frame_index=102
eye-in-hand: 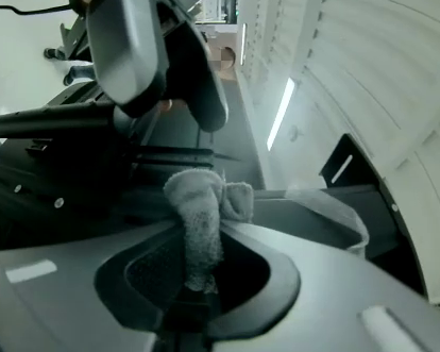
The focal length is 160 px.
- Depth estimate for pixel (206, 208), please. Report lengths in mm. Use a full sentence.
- In this image, the depth of pixel (206, 208) is roughly 104 millimetres.
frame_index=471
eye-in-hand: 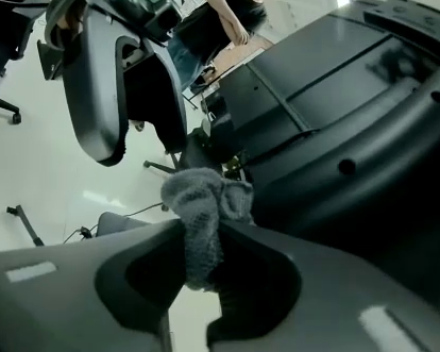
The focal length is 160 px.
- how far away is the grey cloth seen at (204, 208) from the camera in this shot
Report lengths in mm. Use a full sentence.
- The camera is separated from the grey cloth seen at (204, 208) by 105 millimetres.
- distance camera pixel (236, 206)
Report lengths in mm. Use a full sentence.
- The z-distance from the camera to pixel (236, 206) is 121 millimetres.
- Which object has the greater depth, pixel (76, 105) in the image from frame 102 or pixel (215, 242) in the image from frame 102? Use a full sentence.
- Of pixel (76, 105) in the image from frame 102 and pixel (215, 242) in the image from frame 102, the one sitting further away is pixel (76, 105) in the image from frame 102.
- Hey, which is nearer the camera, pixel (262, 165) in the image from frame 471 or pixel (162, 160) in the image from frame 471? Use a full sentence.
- When pixel (262, 165) in the image from frame 471 and pixel (162, 160) in the image from frame 471 are compared by distance to the camera, the closer is pixel (262, 165) in the image from frame 471.
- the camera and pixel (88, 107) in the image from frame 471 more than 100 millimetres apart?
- nope
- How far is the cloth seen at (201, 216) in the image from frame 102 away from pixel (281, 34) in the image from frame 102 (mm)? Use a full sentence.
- The cloth seen at (201, 216) in the image from frame 102 and pixel (281, 34) in the image from frame 102 are 3583 millimetres apart.
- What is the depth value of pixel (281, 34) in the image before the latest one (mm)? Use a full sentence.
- From the lens, pixel (281, 34) in the image before the latest one is about 2217 millimetres away.
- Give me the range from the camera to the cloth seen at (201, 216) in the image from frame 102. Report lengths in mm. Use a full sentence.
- Along the camera's viewing axis, the cloth seen at (201, 216) in the image from frame 102 is 102 millimetres out.
